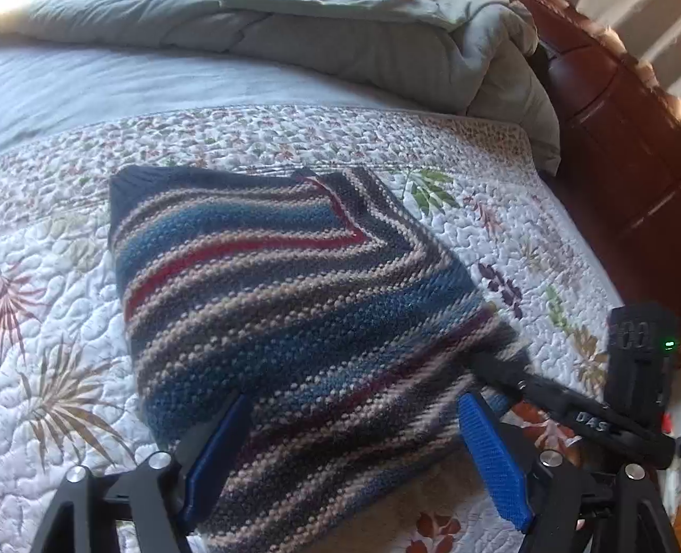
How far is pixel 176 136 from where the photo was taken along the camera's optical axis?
0.322 metres

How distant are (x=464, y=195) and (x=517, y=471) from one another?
450 millimetres

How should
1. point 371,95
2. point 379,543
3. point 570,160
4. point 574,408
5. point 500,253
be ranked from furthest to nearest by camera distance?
point 570,160
point 371,95
point 500,253
point 379,543
point 574,408

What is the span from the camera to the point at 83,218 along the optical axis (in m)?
0.227

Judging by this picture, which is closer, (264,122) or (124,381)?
(124,381)

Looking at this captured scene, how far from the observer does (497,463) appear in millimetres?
76

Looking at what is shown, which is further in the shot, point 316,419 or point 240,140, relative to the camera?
point 240,140

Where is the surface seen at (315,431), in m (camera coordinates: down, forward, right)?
(0.077, 0.147, -0.013)

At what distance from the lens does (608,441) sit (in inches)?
4.90

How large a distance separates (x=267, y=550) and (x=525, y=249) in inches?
20.53

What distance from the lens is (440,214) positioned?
40.3 cm

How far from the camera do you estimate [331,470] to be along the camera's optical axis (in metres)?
0.143

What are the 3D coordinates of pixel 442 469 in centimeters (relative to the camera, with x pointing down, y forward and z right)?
(15.7, 22.0, 8.3)

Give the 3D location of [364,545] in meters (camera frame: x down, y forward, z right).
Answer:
(0.187, 0.167, 0.015)

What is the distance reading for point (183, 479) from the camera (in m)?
0.064

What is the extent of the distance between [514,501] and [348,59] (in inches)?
25.71

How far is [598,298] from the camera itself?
0.526 metres

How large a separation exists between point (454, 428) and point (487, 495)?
0.122m

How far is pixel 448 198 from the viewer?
0.434 metres

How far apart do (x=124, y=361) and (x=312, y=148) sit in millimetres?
313

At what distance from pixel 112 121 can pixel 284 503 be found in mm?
445

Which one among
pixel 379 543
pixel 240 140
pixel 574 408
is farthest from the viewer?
pixel 240 140

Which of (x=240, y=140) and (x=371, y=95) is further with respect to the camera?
(x=371, y=95)
